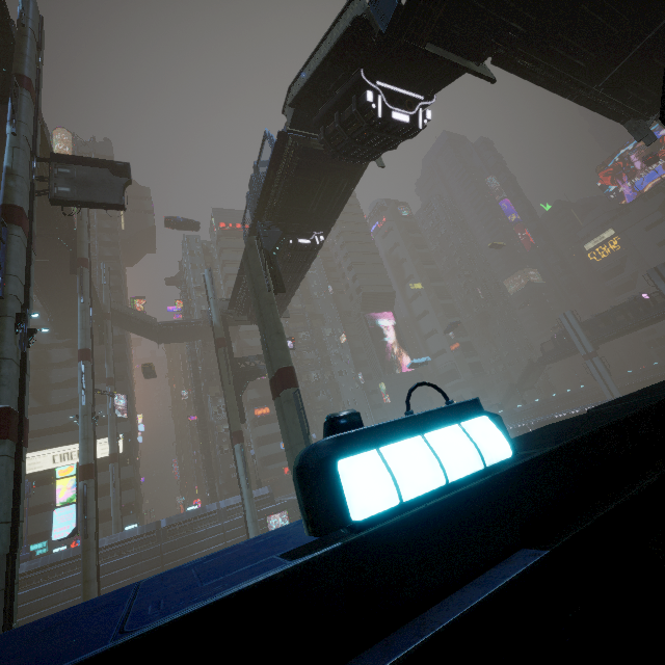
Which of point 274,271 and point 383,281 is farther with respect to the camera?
point 383,281

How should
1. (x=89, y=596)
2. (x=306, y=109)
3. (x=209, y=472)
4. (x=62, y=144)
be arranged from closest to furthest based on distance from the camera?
(x=306, y=109)
(x=89, y=596)
(x=209, y=472)
(x=62, y=144)

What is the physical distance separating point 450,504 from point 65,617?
6.28 feet

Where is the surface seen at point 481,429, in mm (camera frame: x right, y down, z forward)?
(862, 562, 1922)

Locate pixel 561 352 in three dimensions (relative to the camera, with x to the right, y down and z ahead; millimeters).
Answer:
(42937, 3797, 62312)

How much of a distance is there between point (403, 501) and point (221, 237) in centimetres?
6998

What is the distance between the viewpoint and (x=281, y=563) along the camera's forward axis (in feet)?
4.38

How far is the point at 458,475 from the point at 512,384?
81107 millimetres

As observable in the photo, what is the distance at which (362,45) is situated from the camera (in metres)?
11.4

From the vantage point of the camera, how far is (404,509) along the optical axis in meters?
1.56

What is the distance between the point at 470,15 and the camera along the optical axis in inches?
425

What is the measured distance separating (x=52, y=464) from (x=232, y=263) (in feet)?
131

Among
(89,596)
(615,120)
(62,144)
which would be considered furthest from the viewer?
(62,144)

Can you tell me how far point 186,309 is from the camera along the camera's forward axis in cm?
5850

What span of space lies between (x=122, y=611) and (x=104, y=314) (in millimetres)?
50996

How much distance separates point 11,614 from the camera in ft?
33.0

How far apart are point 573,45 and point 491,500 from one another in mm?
18239

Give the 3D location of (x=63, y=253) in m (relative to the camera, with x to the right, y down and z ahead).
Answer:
(-27.42, -8.11, 33.94)

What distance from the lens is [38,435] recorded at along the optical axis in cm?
4322

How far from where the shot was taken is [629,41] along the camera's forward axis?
522 inches

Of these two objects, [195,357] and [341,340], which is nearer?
[195,357]

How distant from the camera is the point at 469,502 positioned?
5.59 ft
